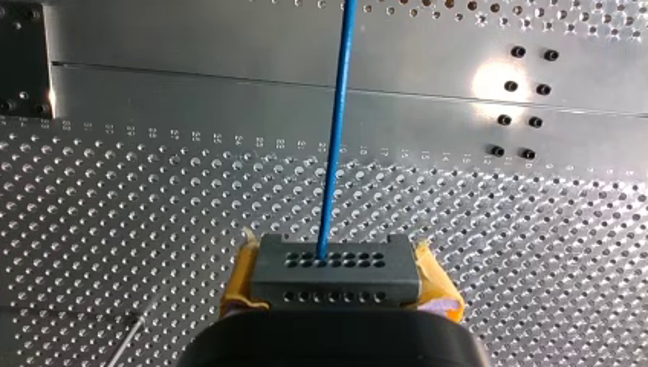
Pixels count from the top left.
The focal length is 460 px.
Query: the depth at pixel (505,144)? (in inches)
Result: Roughly 17.3 inches from the viewpoint.
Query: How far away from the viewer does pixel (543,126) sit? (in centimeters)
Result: 43.3 centimeters.
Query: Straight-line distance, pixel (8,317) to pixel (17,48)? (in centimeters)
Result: Estimated: 28.3 centimeters.
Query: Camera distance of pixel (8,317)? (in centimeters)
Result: Close to 49.4 centimeters.
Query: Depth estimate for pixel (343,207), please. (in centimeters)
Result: About 45.7 centimeters.
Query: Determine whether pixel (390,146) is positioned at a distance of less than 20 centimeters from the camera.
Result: no
